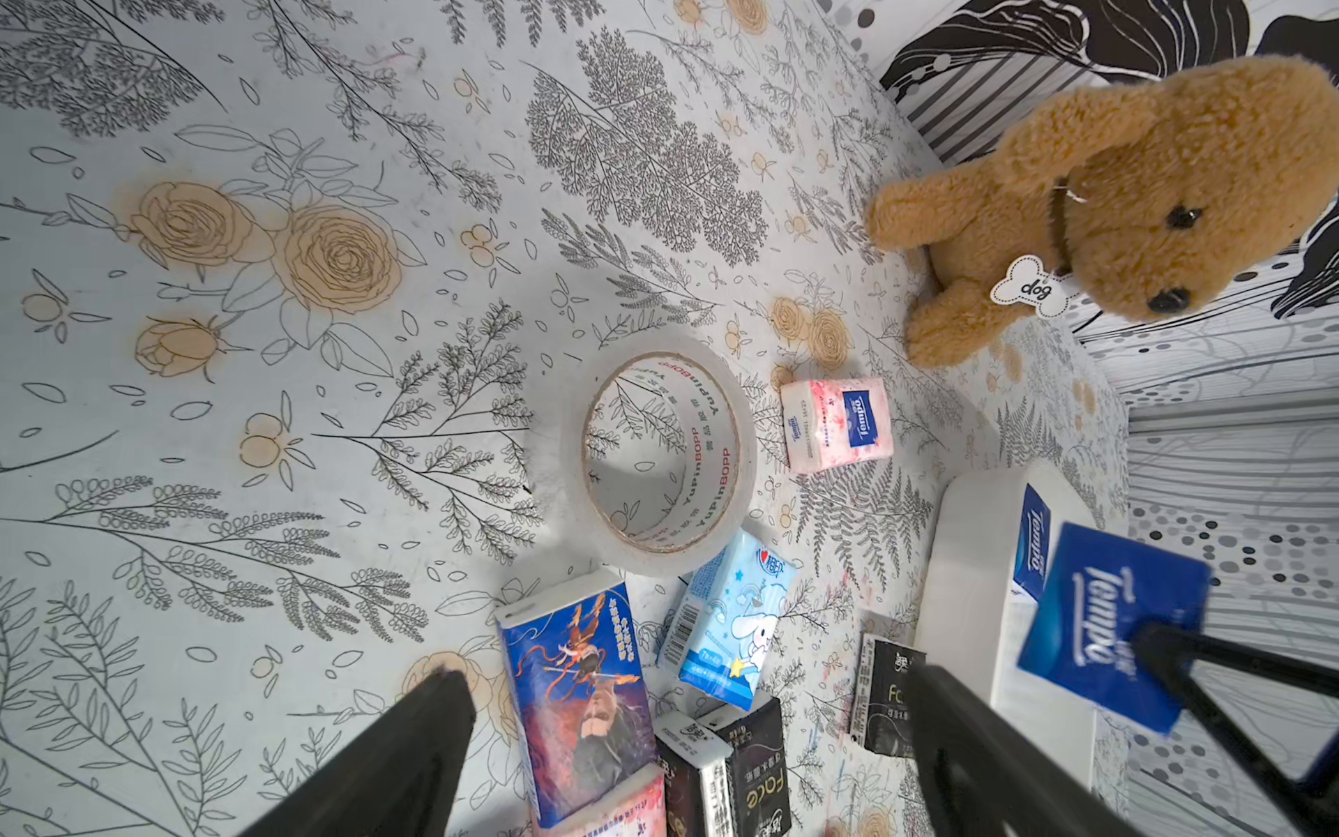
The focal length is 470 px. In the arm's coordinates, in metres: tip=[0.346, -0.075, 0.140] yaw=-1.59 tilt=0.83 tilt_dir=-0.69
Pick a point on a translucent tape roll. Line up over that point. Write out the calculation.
Translucent tape roll: pixel (657, 443)
Going straight down, the gripper lands at: (507, 587)
Gap right in the image ≈ 0.074 m
Gap up in the image ≈ 0.061 m
Image right, in the arm's axes = (cos(yaw), sin(yaw)) = (cos(-1.59), sin(-1.59)) = (-0.019, -1.000)
Image up, in the arm's axes = (-sin(yaw), cos(yaw)) = (1.000, -0.019)
Move = gap right × image right + gap up × image up = 0.074 × (-0.019, -1.000) + 0.061 × (1.000, -0.019) = (0.060, -0.075) m
Goal = tip + move = (0.346, -0.075) + (0.060, -0.075) = (0.406, -0.150) m
Length of the move = √(0.060² + (-0.075)²) = 0.096 m
Lined up before moving (within 0.02 m)? 0.096 ≥ 0.02, so no
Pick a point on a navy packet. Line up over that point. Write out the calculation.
Navy packet: pixel (1118, 585)
Going straight down, the gripper lands at: (507, 587)
Gap right in the image ≈ 0.238 m
Gap up in the image ≈ -0.004 m
Image right, in the arm's axes = (cos(yaw), sin(yaw)) = (cos(-1.59), sin(-1.59)) = (-0.019, -1.000)
Image up, in the arm's axes = (-sin(yaw), cos(yaw)) = (1.000, -0.019)
Move = gap right × image right + gap up × image up = 0.238 × (-0.019, -1.000) + (-0.004) × (1.000, -0.019) = (-0.009, -0.238) m
Goal = tip + move = (0.346, -0.075) + (-0.009, -0.238) = (0.337, -0.313) m
Length of the move = √((-0.009)² + (-0.238)²) = 0.238 m
Lined up before moving (within 0.02 m)? 0.238 ≥ 0.02, so no
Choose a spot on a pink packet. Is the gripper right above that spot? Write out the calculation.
Pink packet: pixel (834, 413)
Going straight down, the gripper lands at: (507, 587)
Gap right in the image ≈ 0.178 m
Gap up in the image ≈ 0.080 m
Image right, in the arm's axes = (cos(yaw), sin(yaw)) = (cos(-1.59), sin(-1.59)) = (-0.019, -1.000)
Image up, in the arm's axes = (-sin(yaw), cos(yaw)) = (1.000, -0.019)
Move = gap right × image right + gap up × image up = 0.178 × (-0.019, -1.000) + 0.080 × (1.000, -0.019) = (0.077, -0.180) m
Goal = tip + move = (0.346, -0.075) + (0.077, -0.180) = (0.423, -0.255) m
Length of the move = √(0.077² + (-0.180)²) = 0.196 m
Lined up (within 0.02 m)? 0.196 ≥ 0.02, so no
